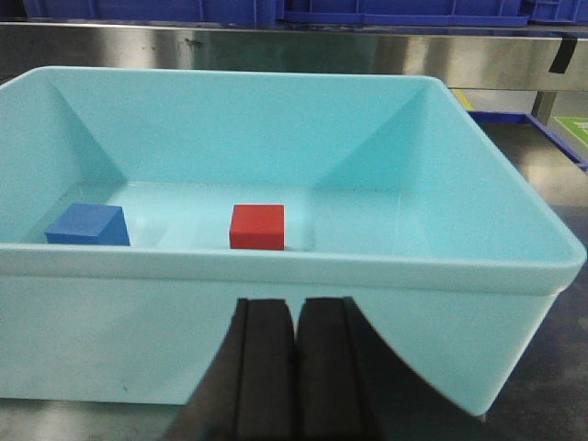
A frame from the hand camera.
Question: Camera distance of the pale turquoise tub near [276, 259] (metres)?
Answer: Approximately 0.186 metres.

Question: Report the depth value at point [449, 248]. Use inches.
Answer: Approximately 12.2 inches.

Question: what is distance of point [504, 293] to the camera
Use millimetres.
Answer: Approximately 190 millimetres.

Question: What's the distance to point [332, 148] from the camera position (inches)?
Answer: Approximately 15.6 inches.

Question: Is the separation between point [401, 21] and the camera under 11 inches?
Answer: No.

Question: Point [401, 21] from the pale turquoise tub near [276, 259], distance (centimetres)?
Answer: Approximately 56.3 centimetres.

